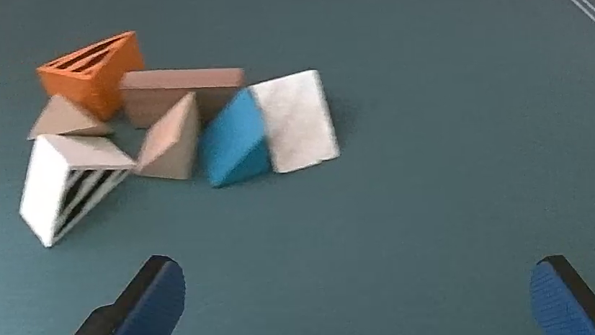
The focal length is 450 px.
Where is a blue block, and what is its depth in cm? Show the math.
Pixel: (232, 148)
Edges: (224, 108), (240, 181)
Apparent size = √((240 − 224)² + (181 − 108)²) = 75 px
Real size ≈ 3.4 cm
Distance from the camera = focal length × real size / apparent size = 450 × 3.4 / 75 = 20.4 cm
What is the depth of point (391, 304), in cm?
15.9
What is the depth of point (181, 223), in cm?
17.4
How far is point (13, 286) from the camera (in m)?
0.140
